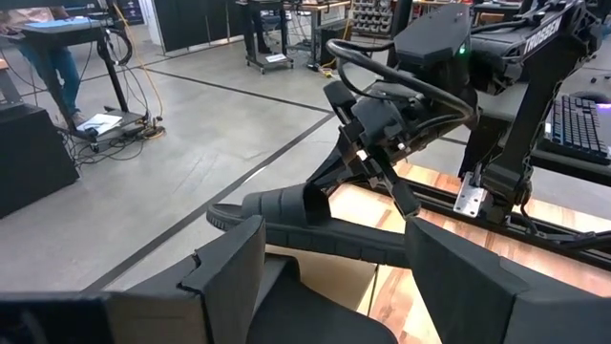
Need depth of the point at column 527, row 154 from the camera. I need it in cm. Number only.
58.2
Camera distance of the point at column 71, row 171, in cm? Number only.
224.1
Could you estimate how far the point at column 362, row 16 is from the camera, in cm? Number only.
536.6
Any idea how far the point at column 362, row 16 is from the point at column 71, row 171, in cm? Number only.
493.8
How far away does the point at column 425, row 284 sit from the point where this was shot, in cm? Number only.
9.1
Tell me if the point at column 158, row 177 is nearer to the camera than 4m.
Yes.
